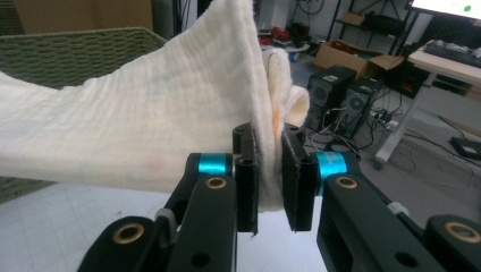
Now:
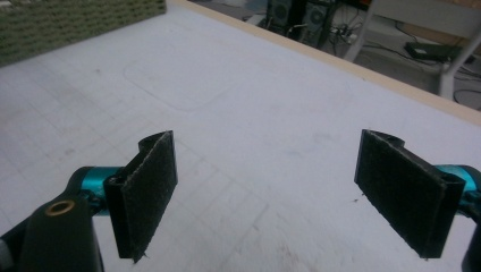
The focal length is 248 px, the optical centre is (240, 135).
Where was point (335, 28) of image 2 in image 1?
[374, 112]
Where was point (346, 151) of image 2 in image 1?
out of view
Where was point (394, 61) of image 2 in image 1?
[438, 157]
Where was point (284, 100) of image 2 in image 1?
out of view
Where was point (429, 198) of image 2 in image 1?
on the gripper
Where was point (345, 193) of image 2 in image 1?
out of view
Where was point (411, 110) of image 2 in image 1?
out of view
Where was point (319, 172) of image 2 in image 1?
out of view
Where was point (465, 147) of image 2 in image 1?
out of view
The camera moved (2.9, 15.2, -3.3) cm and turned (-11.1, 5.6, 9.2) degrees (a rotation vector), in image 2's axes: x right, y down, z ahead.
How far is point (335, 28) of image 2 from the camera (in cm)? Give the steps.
In image 1: (374, 112)
Lens distortion: small
Corrected for the turn = (374, 112) rotated by (11.1, -5.6, -9.2) degrees = (340, 45)
Shift in y = 45 − 28 = 17 px
Pixels from centre = 45 − 135 = -90 px
Depth = (focal length × move down − pixels from centre × move ahead) / shift = (248 × 15.2 − (-90) × (-3.3)) / 17 = (3769.6 − 297) / 17 = 3472.6 / 17 = 204.3 cm
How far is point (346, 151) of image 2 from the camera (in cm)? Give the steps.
In image 1: out of view, so can't triangulate
Depth ≈ 26.7 cm
